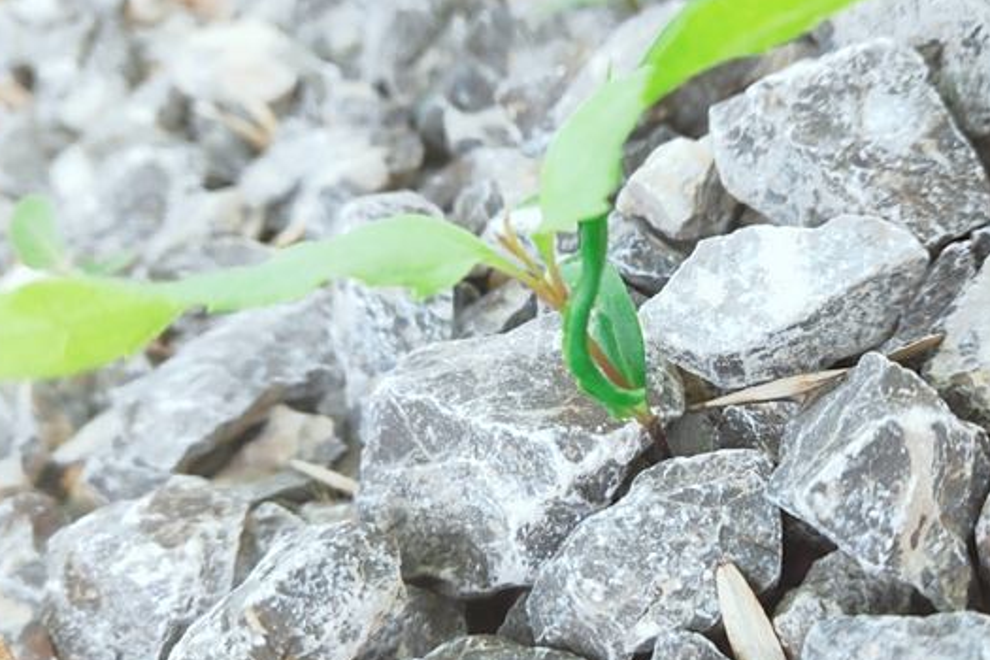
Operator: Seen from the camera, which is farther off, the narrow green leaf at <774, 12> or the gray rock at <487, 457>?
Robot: The gray rock
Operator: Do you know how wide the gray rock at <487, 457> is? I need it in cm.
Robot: 3.6 centimeters
